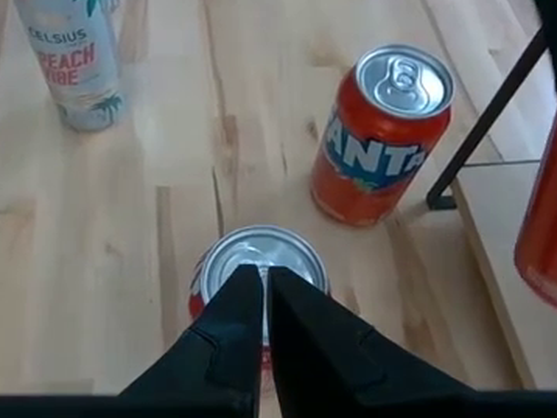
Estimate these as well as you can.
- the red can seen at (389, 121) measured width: 2.4 inches.
